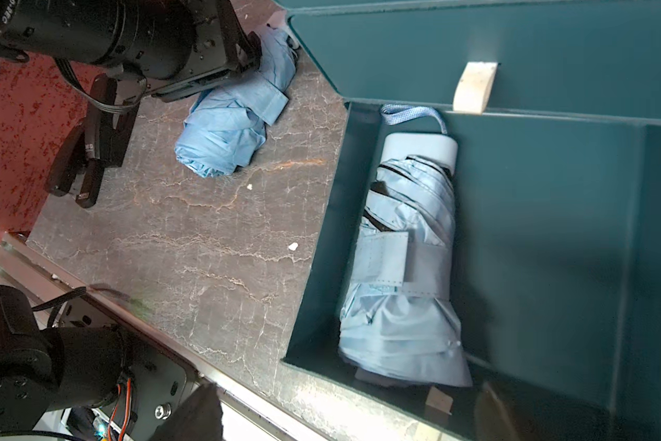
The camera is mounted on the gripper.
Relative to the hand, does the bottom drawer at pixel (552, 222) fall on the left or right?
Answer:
right
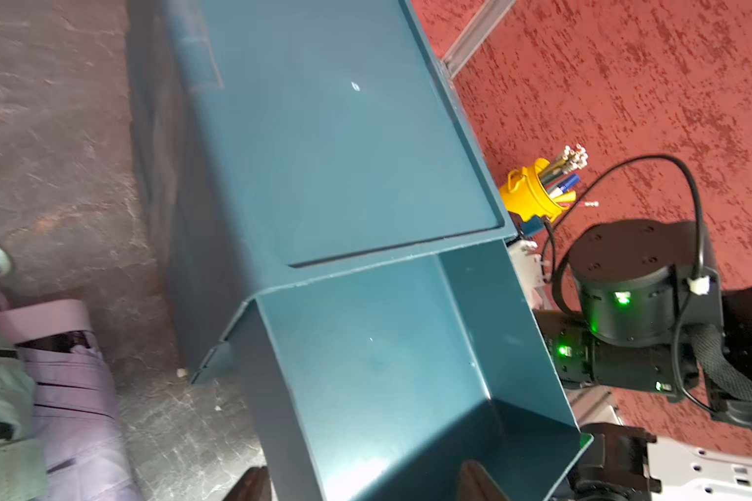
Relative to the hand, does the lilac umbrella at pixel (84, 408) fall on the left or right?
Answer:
left
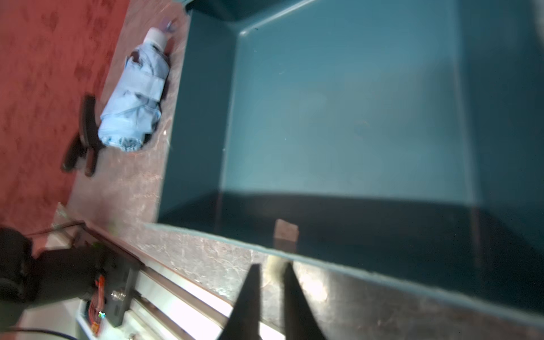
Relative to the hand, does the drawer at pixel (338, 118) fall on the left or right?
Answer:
right
